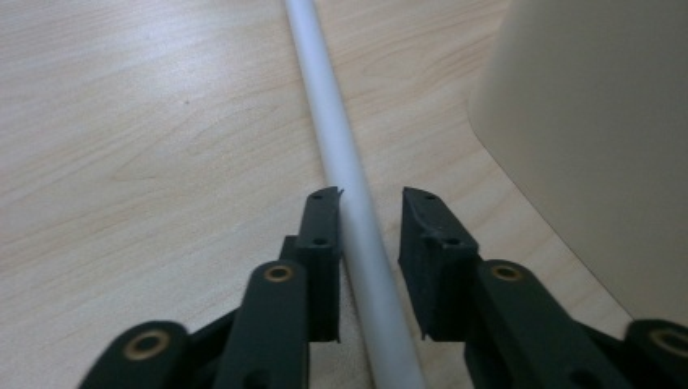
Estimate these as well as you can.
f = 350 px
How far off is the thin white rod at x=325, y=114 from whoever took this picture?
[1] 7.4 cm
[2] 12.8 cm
[2]
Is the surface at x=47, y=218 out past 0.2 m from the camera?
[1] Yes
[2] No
[2]
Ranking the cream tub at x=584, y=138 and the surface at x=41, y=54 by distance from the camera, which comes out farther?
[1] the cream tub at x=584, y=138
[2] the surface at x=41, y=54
[2]
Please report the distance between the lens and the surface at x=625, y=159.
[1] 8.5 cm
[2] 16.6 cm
[1]
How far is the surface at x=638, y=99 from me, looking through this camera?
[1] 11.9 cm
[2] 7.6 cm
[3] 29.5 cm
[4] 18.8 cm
[2]
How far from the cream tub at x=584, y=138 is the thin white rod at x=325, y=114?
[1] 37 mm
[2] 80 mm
[2]
